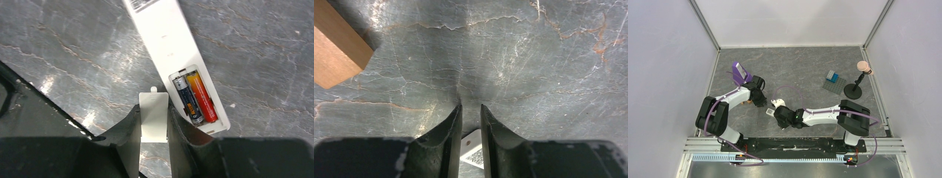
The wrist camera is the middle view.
If you want to line up with the wooden block @ (336, 55), is it a left or a right move?
Left
